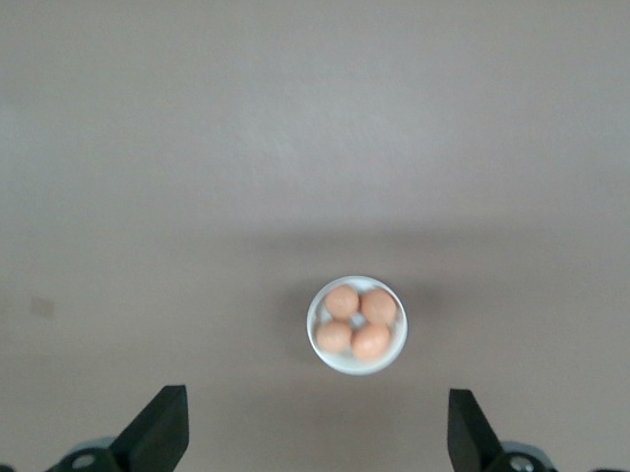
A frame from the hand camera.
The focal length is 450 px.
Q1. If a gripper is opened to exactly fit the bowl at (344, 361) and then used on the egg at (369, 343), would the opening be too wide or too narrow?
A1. too wide

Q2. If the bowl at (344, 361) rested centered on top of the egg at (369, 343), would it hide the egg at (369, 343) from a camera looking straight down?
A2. yes

